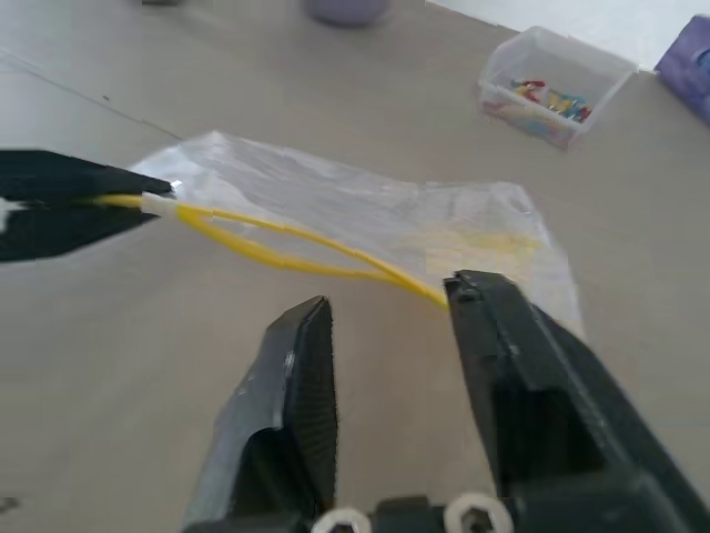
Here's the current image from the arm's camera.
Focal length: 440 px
> Estimate the camera's range to the spot at x=143, y=24. [metres] Round it. Number only.
0.41
> Which is nearer in depth, the spot at x=447, y=114 or the spot at x=107, y=181?
spot at x=107, y=181
> Can you estimate how far the spot at x=195, y=112 is from the spot at x=246, y=50? [metres] Round it. Number only.
0.12
> For the spot at x=46, y=69 and the spot at x=306, y=463, how much farther from the camera is the first? [metres] Round it. Number only.
0.27
> i need the depth for the spot at x=195, y=112
[metres] Round it. Number only.
0.33
> How far away from the viewer does the spot at x=246, y=50 sit? [metres] Round it. Number only.
0.41
> Taking depth into account, what's the distance between the spot at x=143, y=24 and the spot at x=46, y=69? [metres] Round it. Number only.
0.12
> Determine the distance from the spot at x=107, y=181 to the spot at x=447, y=114. [metres] Round it. Number only.
0.30
